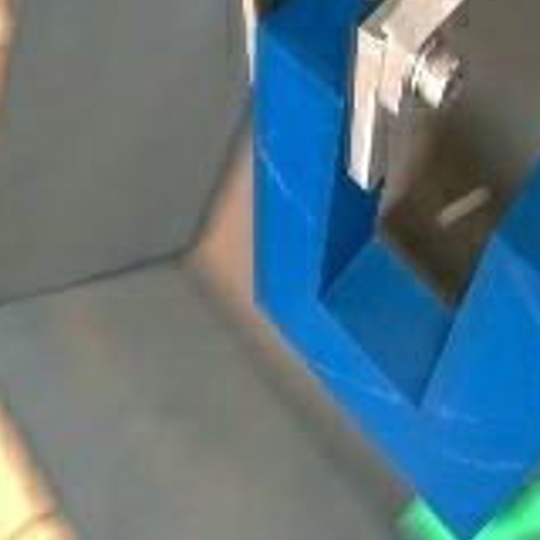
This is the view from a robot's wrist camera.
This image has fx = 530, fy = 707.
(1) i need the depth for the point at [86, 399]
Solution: ~51.0 cm
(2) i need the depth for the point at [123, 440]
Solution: ~49.7 cm
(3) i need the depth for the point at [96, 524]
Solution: ~47.4 cm
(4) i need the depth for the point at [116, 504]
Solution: ~47.9 cm
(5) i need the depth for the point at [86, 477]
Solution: ~48.8 cm
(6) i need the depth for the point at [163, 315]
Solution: ~53.7 cm
